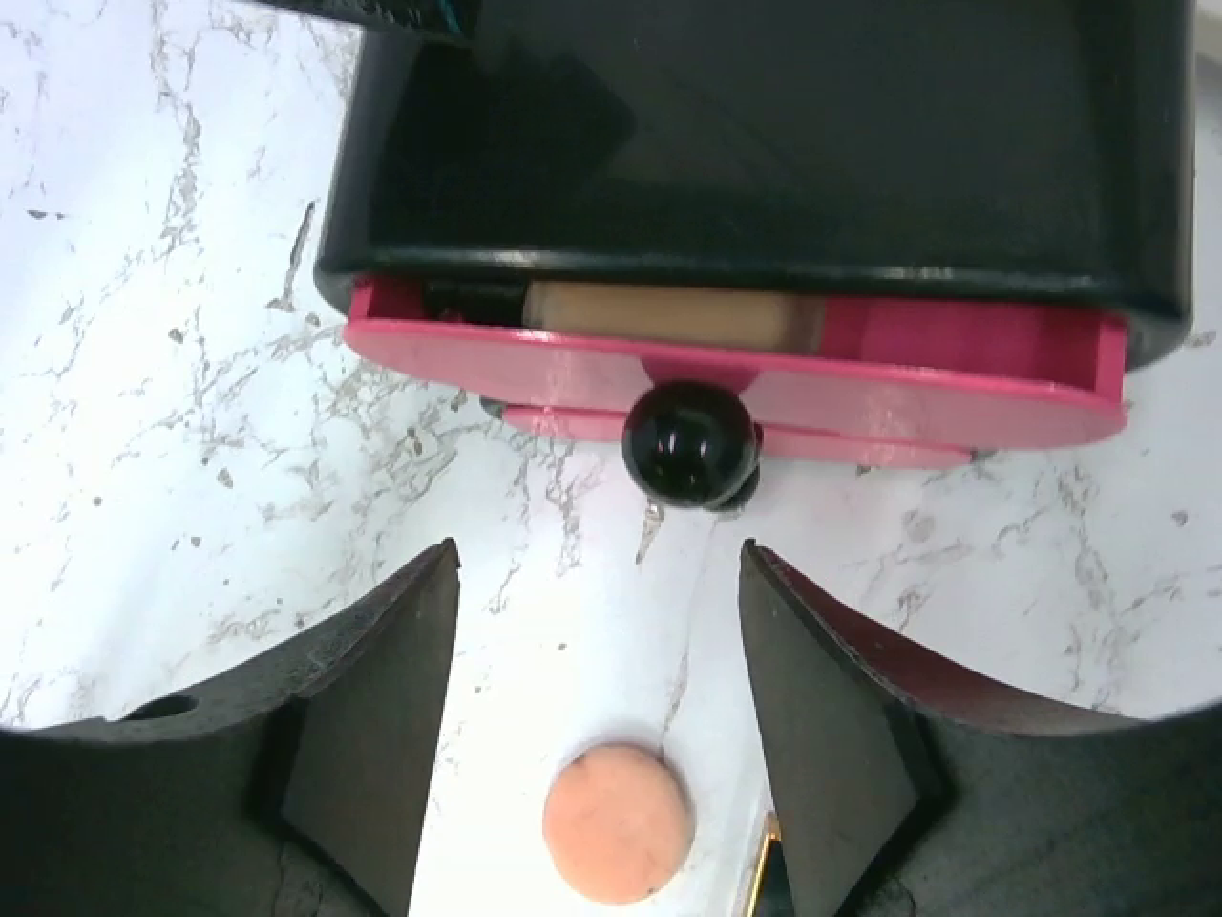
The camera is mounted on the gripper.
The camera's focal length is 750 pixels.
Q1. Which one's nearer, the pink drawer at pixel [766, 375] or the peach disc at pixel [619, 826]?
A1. The pink drawer.

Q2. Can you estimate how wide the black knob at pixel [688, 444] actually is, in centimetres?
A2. 3.1 cm.

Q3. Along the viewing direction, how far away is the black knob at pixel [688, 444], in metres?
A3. 0.164 m.

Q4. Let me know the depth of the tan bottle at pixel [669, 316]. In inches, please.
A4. 6.3 in.

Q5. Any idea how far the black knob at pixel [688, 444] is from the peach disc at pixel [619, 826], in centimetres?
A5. 19.8 cm.

